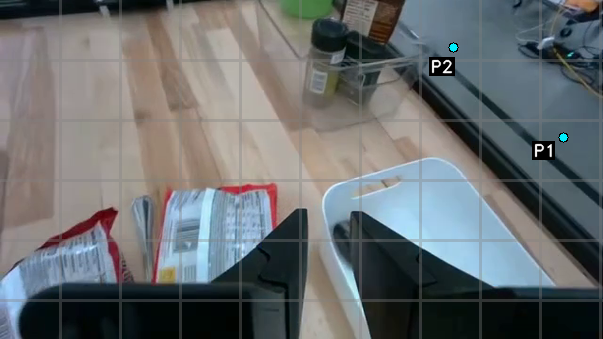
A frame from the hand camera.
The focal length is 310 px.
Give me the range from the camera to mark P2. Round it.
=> approximately 239 centimetres
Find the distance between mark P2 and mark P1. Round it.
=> approximately 102 centimetres
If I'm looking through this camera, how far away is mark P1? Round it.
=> approximately 185 centimetres
